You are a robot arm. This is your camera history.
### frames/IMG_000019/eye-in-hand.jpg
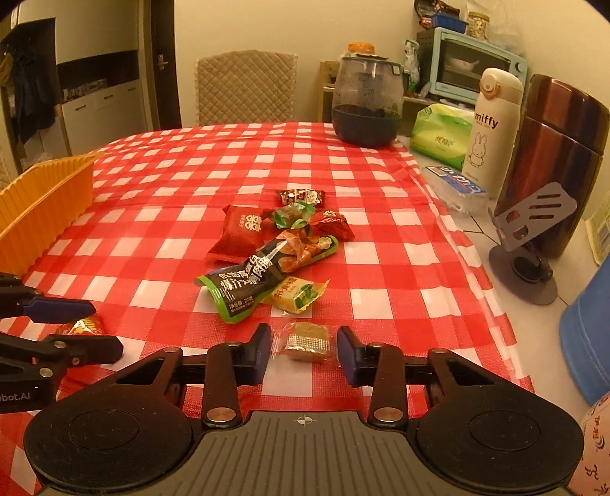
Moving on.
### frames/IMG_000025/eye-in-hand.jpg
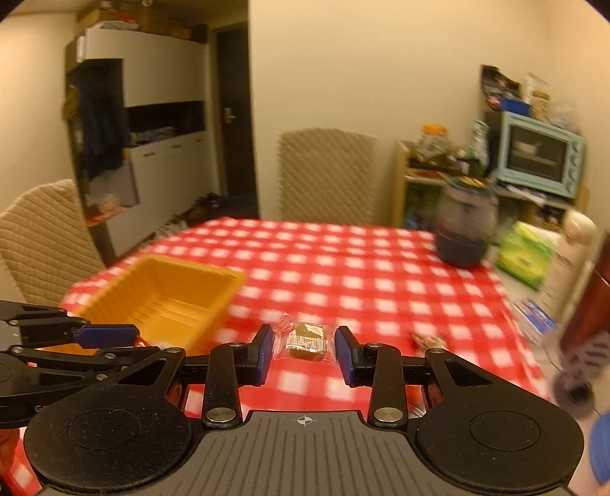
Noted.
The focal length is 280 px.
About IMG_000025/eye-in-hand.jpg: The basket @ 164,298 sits 44 cm from the camera.
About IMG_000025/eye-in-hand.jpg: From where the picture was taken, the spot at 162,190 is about 236 cm away.
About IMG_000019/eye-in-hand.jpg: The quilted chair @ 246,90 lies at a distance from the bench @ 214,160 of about 83 cm.
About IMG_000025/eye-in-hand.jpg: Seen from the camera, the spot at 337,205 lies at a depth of 123 cm.
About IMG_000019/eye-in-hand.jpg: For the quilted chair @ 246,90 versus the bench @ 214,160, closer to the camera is the bench.
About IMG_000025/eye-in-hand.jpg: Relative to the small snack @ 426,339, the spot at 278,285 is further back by 14 cm.
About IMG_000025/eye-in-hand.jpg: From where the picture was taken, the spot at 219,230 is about 69 cm away.
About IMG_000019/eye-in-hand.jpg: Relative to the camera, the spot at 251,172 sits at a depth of 36 cm.
